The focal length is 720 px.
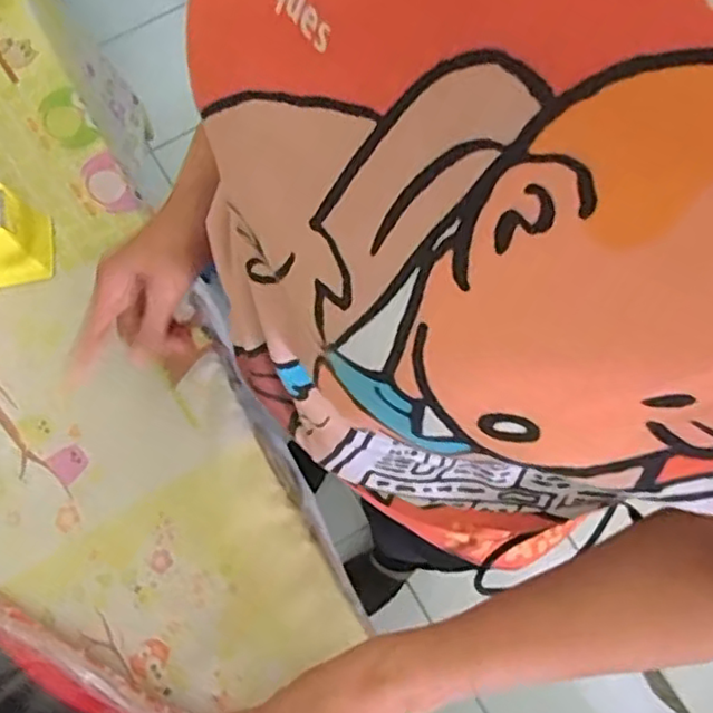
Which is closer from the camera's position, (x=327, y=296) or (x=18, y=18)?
(x=327, y=296)

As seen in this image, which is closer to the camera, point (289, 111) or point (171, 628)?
point (289, 111)

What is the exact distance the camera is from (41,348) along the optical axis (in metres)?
0.58

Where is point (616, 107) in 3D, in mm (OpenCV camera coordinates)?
(60, -58, 175)

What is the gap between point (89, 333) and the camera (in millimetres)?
513

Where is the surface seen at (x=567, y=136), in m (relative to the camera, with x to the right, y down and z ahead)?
(0.052, -0.055, 0.186)

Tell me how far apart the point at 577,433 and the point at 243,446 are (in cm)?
38.8

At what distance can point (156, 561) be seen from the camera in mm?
549

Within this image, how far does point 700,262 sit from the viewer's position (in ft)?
0.58

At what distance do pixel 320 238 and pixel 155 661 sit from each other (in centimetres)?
40.7

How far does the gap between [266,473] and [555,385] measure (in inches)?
15.20

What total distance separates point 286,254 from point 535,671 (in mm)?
250

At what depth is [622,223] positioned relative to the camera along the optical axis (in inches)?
7.36

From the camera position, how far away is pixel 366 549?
4.273 ft

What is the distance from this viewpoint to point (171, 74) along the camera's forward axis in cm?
161.1

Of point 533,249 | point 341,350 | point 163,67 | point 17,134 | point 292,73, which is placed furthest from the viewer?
point 163,67

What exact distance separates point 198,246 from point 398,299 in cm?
30.1

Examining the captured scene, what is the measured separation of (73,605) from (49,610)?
0.69 inches

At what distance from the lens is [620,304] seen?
0.19 m

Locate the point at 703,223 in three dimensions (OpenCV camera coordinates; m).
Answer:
(0.080, -0.031, 0.175)

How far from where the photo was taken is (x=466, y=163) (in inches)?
8.20

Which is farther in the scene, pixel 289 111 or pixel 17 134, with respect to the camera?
pixel 17 134

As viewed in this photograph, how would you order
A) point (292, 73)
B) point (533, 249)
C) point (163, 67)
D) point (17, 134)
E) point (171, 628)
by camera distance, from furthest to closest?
1. point (163, 67)
2. point (17, 134)
3. point (171, 628)
4. point (292, 73)
5. point (533, 249)
